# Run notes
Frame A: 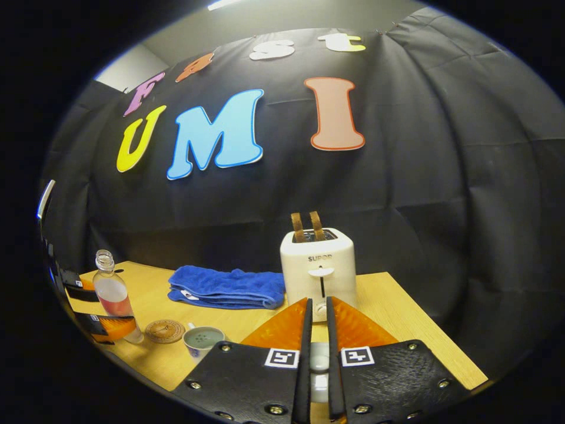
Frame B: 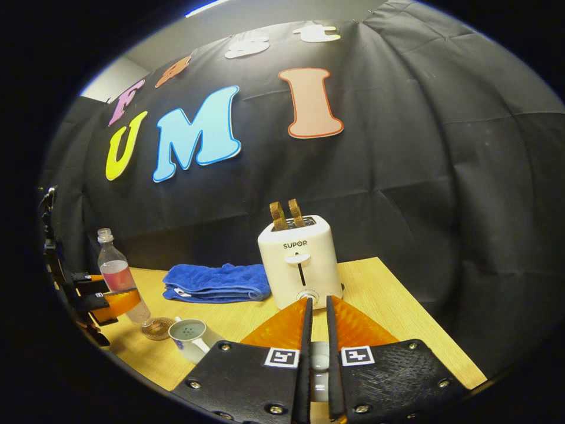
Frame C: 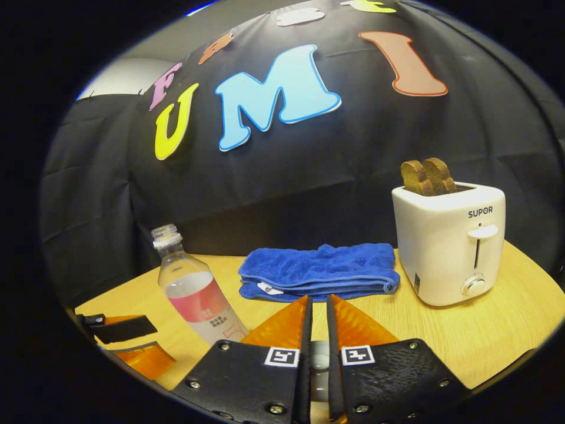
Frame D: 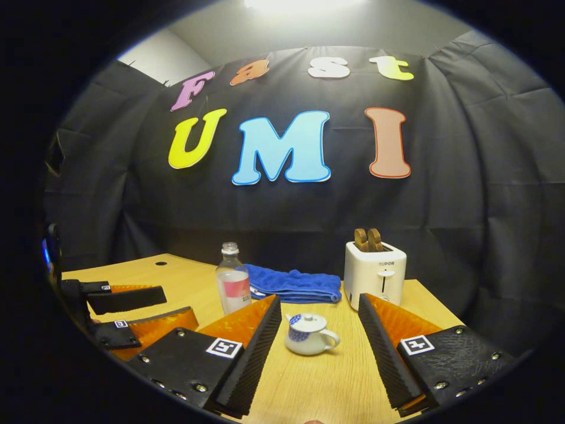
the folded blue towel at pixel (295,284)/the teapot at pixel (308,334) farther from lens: the folded blue towel
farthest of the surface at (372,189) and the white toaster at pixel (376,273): the surface at (372,189)
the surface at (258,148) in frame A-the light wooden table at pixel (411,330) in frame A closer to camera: the light wooden table at pixel (411,330) in frame A
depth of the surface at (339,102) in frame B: 0.470 meters
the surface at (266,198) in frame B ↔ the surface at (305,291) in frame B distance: 0.314 meters
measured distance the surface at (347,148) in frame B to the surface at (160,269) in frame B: 0.804 meters
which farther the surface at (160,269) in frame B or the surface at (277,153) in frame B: the surface at (160,269) in frame B
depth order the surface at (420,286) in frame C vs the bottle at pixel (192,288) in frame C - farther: the surface at (420,286) in frame C
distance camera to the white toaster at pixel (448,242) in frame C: 0.132 meters
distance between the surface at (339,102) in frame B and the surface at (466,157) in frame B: 0.407 meters
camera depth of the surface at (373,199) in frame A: 0.476 meters
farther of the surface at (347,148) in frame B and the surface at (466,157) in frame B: the surface at (347,148) in frame B
